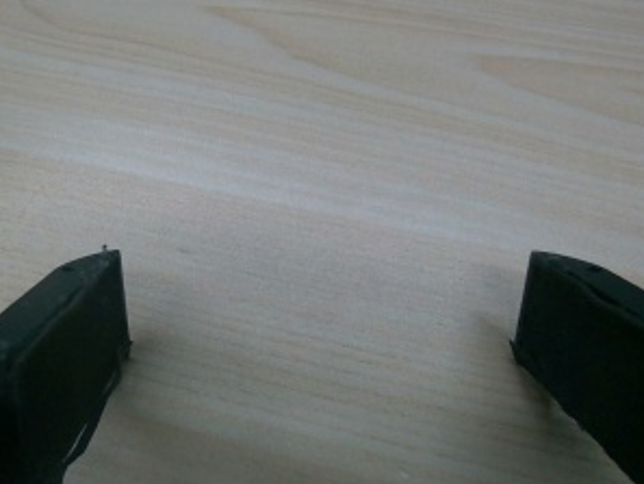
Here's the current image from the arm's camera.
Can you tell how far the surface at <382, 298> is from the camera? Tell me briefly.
The depth of the surface at <382, 298> is 0.109 m.
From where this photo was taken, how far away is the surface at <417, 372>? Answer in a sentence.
The distance from the camera to the surface at <417, 372> is 0.101 m.
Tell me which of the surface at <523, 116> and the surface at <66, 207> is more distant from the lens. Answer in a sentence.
Between the surface at <66, 207> and the surface at <523, 116>, the one that lies farther from the camera is the surface at <523, 116>.
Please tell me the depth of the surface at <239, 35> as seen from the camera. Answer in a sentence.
From the look of it, the surface at <239, 35> is 0.148 m from the camera.
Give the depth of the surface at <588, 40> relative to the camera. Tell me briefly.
The depth at the surface at <588, 40> is 0.156 m.
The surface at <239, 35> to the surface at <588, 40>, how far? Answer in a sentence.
The vector from the surface at <239, 35> to the surface at <588, 40> has a length of 0.110 m.
